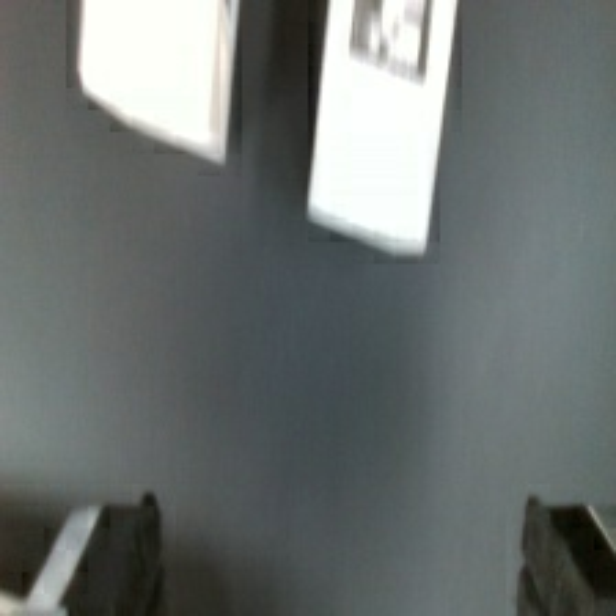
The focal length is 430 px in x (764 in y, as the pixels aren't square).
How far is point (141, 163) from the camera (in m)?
0.134
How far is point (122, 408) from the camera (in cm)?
13.8
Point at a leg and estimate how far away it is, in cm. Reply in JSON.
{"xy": [380, 125], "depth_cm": 10.6}
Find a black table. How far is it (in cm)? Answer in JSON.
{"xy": [303, 358], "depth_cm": 14.1}
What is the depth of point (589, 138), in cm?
14.1
